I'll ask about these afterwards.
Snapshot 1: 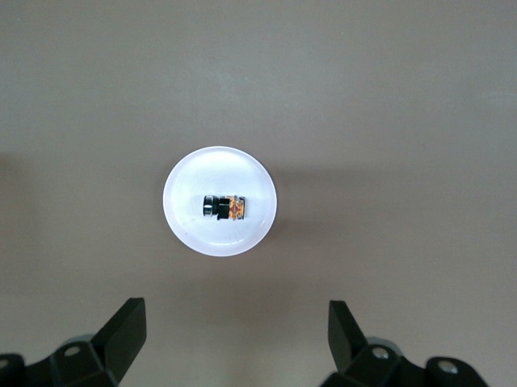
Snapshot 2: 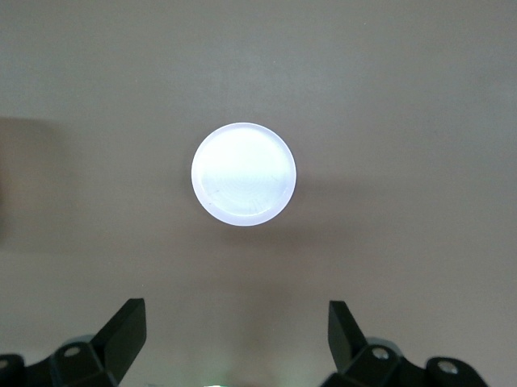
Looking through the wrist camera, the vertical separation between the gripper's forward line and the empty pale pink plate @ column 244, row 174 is 5 cm up.
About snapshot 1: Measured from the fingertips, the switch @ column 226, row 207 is 34 cm away.
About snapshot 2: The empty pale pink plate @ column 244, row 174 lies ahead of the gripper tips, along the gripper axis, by 41 cm.
